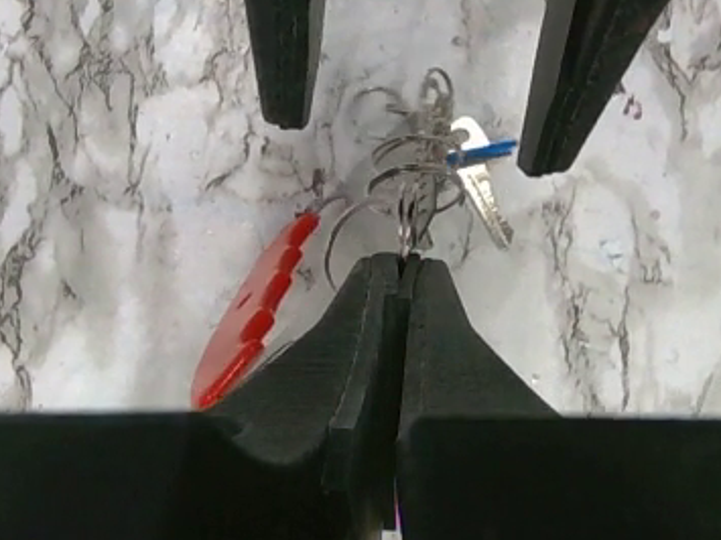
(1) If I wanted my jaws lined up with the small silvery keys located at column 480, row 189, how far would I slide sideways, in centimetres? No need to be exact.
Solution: 2 cm right
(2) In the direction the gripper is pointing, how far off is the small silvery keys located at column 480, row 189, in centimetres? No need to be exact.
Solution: 11 cm
